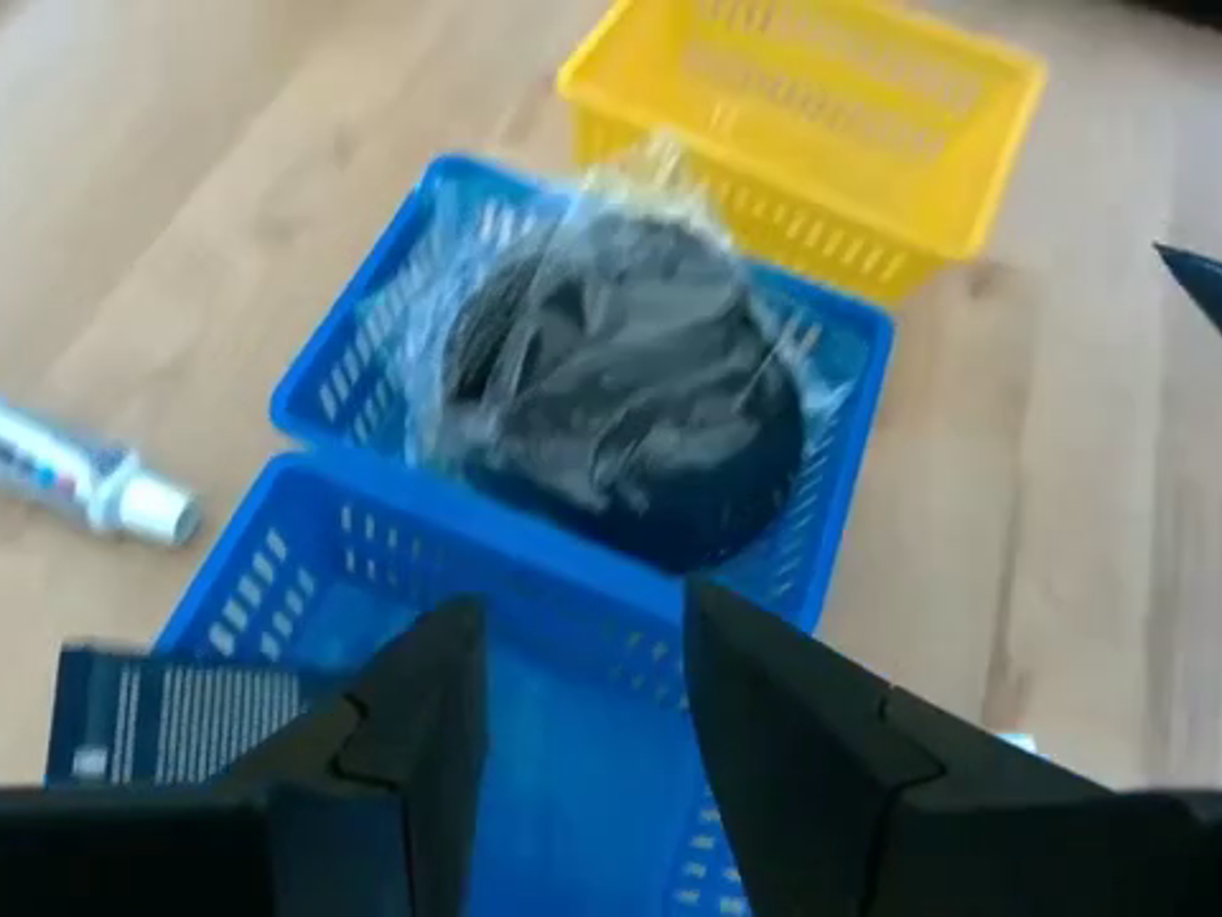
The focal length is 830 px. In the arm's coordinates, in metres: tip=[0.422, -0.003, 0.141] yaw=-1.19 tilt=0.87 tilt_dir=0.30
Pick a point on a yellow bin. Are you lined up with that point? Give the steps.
Yellow bin: at (843, 110)
Going straight down, the gripper lands at: (494, 783)
Offset right in the picture ≈ 0.138 m
Offset up in the picture ≈ 0.254 m
Picture right, in the arm's axes = (cos(yaw), sin(yaw)) = (cos(-1.19), sin(-1.19)) = (0.372, -0.928)
Picture up, in the arm's axes = (-sin(yaw), cos(yaw)) = (0.928, 0.372)
Move = offset right × picture right + offset up × picture up = 0.138 × (0.372, -0.928) + 0.254 × (0.928, 0.372) = (0.287, -0.034) m
New position = tip + move = (0.422, -0.003) + (0.287, -0.034) = (0.709, -0.037) m
Distance to move = √(0.287² + (-0.034)²) = 0.289 m
Lined up (within 0.02 m)? 0.289 ≥ 0.02, so no
